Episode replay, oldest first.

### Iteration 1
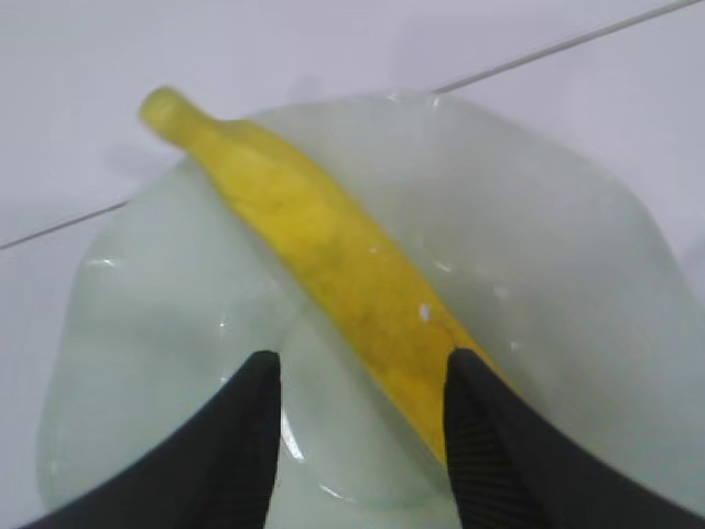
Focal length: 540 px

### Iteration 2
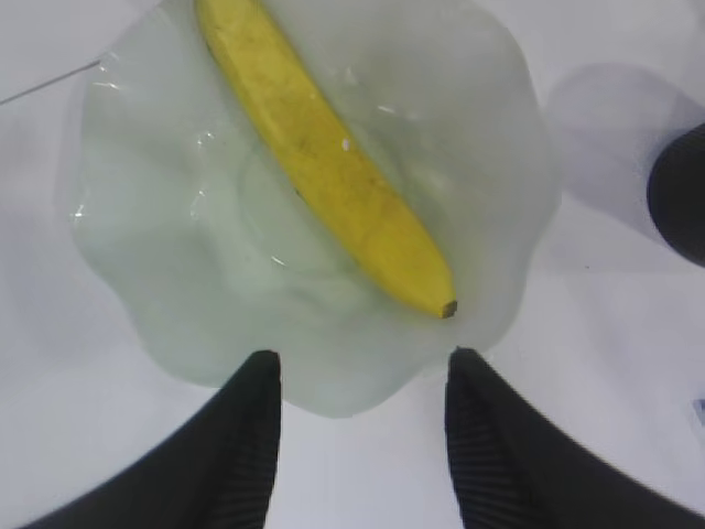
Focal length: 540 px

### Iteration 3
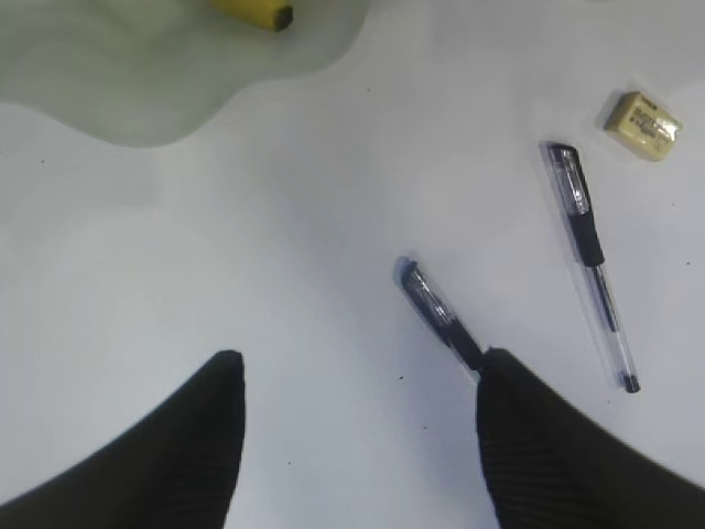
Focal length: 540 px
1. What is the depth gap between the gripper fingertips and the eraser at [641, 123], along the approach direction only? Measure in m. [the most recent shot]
~0.178 metres
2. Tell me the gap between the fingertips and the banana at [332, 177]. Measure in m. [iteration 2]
~0.156 metres
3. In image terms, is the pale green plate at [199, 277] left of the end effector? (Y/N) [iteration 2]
Y
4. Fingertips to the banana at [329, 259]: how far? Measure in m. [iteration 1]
~0.083 metres
